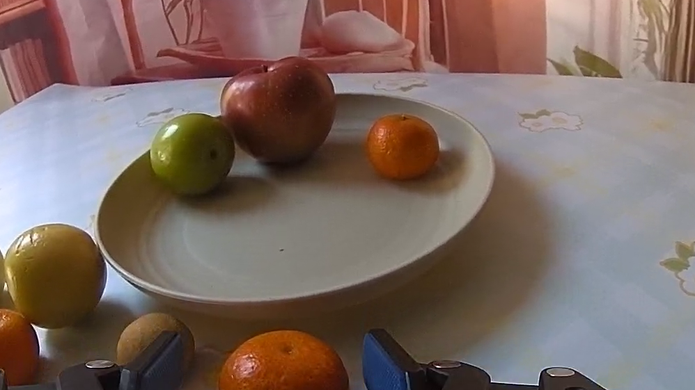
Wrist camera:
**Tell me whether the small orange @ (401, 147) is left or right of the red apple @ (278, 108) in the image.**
Right

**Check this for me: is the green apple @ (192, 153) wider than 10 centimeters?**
No

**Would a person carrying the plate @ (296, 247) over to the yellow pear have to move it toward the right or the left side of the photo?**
Left

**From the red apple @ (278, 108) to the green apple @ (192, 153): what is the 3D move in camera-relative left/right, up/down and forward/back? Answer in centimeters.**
4.8 centimeters to the left / 2.7 centimeters down / 0.7 centimeters back

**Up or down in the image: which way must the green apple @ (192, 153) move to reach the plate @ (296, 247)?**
Down

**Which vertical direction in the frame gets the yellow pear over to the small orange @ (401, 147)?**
Up

